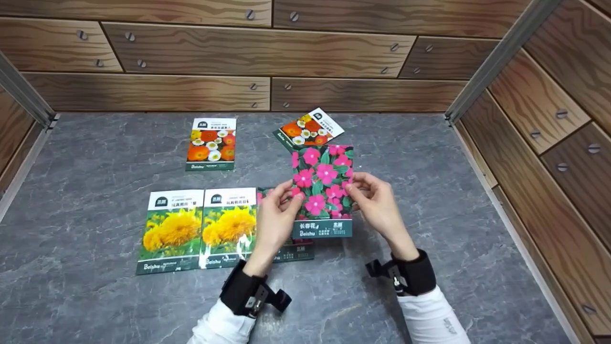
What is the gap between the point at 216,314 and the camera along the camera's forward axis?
0.382 m

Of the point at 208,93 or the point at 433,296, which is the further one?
the point at 208,93

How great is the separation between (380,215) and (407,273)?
100mm

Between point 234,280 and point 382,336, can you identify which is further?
point 382,336

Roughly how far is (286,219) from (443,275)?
0.375 m

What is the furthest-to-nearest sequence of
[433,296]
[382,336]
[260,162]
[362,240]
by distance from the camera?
[260,162] > [362,240] > [382,336] > [433,296]

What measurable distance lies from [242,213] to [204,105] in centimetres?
35.5

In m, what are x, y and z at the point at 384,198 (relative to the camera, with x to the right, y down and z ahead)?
(0.152, 0.054, 0.442)

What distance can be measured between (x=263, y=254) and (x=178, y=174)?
12.95 inches

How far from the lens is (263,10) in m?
0.547

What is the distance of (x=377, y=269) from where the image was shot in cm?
46.7

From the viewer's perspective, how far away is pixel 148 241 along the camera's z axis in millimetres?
521

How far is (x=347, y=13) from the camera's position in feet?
1.861

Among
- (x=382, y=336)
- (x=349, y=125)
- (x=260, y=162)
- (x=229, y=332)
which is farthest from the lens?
(x=349, y=125)

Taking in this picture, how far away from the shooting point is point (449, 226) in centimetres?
60.8

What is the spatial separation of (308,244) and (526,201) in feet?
1.833

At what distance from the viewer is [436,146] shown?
75.1 centimetres

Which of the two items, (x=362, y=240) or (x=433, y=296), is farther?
(x=362, y=240)

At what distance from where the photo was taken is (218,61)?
24.95 inches

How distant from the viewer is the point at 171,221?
54.8cm

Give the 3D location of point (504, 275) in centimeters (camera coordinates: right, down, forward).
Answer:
(44.9, 23.4, 55.9)

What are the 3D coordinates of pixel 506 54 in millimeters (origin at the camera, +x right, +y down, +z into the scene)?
(543, -288, 669)

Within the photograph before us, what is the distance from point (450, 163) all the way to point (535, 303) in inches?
13.75
